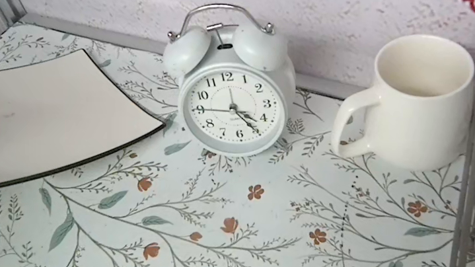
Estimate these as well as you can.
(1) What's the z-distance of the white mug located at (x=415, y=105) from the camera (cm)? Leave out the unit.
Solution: 35.8
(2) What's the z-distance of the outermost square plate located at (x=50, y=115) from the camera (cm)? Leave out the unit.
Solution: 53.8
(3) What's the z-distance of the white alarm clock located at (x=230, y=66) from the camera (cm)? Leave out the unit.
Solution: 37.8
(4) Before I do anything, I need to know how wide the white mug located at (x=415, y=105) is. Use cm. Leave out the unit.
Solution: 8.8
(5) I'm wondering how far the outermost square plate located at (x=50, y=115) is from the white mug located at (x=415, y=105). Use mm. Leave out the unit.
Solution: 416
